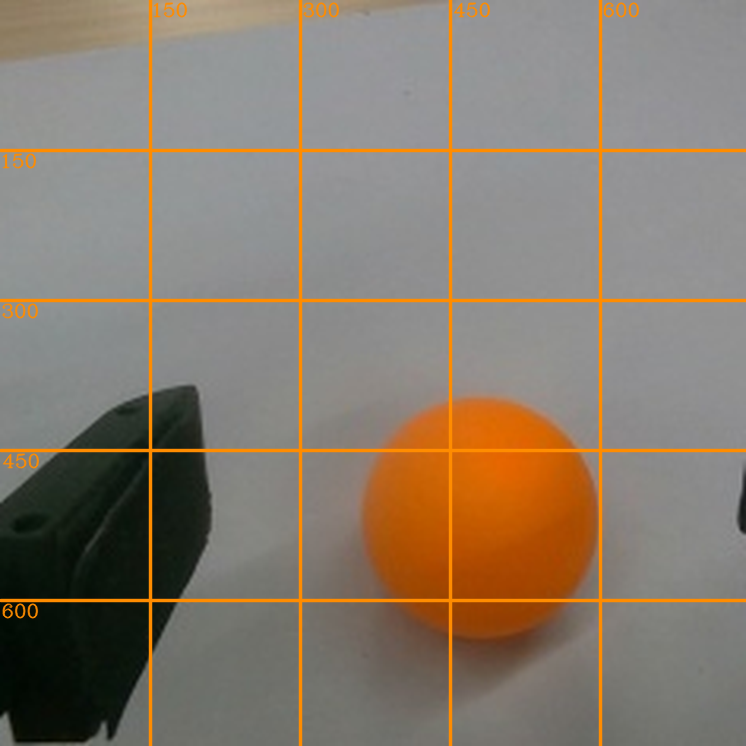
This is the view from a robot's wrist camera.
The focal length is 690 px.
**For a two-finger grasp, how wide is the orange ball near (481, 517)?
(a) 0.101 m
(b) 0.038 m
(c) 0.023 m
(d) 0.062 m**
b

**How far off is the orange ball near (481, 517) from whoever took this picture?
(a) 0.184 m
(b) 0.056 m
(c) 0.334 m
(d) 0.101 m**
d

